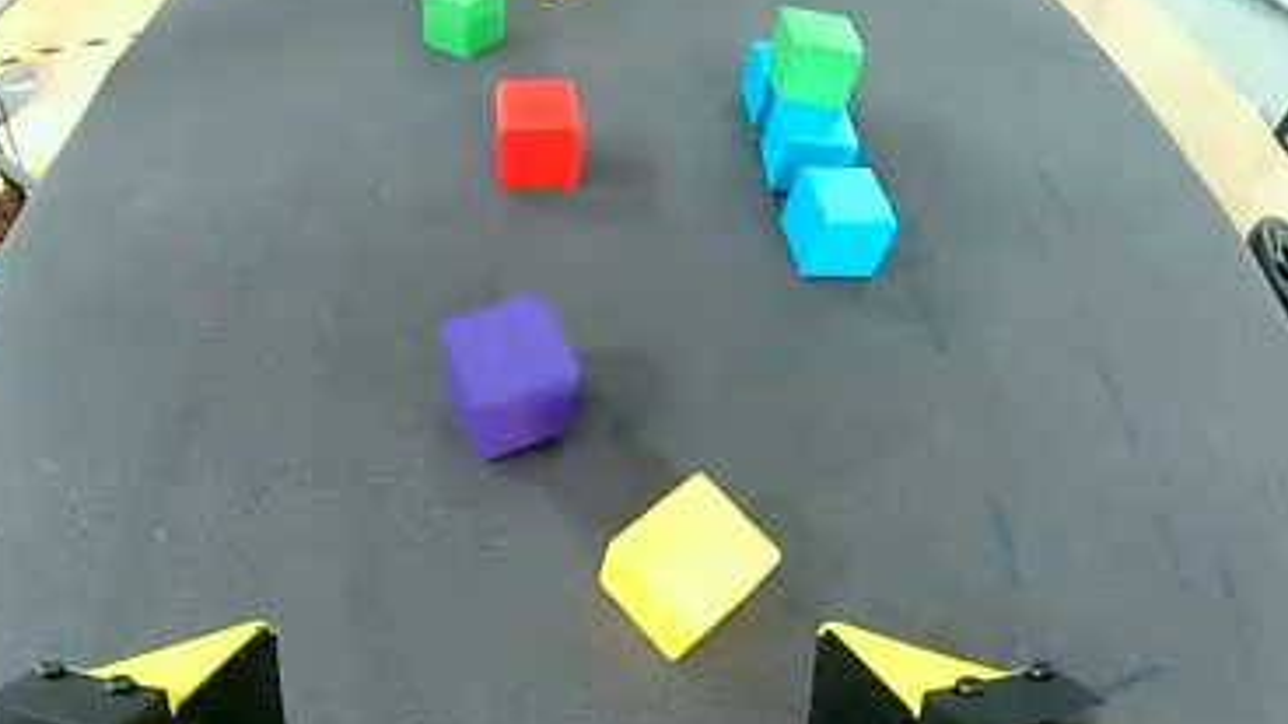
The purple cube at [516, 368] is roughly three centimetres across.
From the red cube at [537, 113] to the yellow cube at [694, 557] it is seventeen centimetres.
